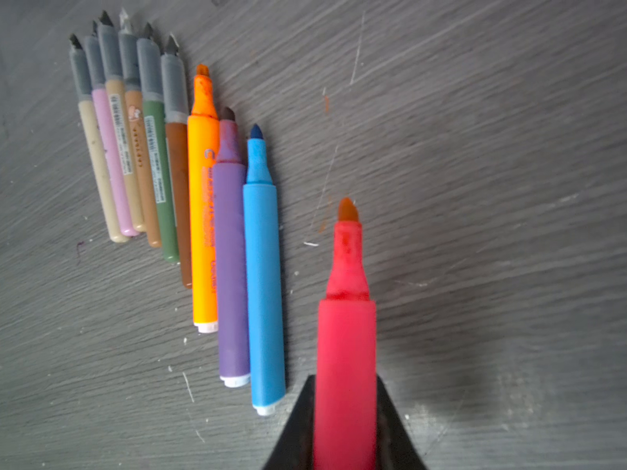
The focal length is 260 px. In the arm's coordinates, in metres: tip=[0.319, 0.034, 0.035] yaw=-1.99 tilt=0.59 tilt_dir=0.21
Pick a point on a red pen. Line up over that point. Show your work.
Red pen: pixel (344, 444)
Going straight down, the gripper lands at: (363, 358)
Gap right in the picture ≈ 0.013 m, after correcting for the viewing angle (in raw pixels, the point is left of the landing spot)
Gap up in the picture ≈ 0.005 m, after correcting for the viewing angle (in raw pixels, the point is below the landing spot)
Picture right, in the arm's axes = (cos(yaw), sin(yaw)) = (cos(-1.99), sin(-1.99)) = (-0.407, -0.913)
Picture up, in the arm's axes = (-sin(yaw), cos(yaw)) = (0.913, -0.407)
Move = gap right · picture right + gap up · picture up = 0.013 · (-0.407, -0.913) + 0.005 · (0.913, -0.407) = (-0.001, -0.014) m
Goal = tip + move = (0.319, 0.034) + (-0.001, -0.014) = (0.318, 0.020) m
Length of the move = √((-0.001)² + (-0.014)²) = 0.014 m
Already lined up (within 0.02 m)? 0.014 < 0.02, so yes
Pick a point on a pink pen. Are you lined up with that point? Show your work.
Pink pen: pixel (91, 41)
Going straight down, the gripper lands at: (363, 358)
Gap right in the picture ≈ -0.154 m
Gap up in the picture ≈ 0.157 m
Picture right, in the arm's axes = (cos(yaw), sin(yaw)) = (cos(-1.99), sin(-1.99)) = (-0.407, -0.913)
Picture up, in the arm's axes = (-sin(yaw), cos(yaw)) = (0.913, -0.407)
Move = gap right · picture right + gap up · picture up = -0.154 · (-0.407, -0.913) + 0.157 · (0.913, -0.407) = (0.206, 0.077) m
Goal = tip + move = (0.319, 0.034) + (0.206, 0.077) = (0.525, 0.111) m
Length of the move = √(0.206² + 0.077²) = 0.220 m
Lined up (within 0.02 m)? 0.220 ≥ 0.02, so no
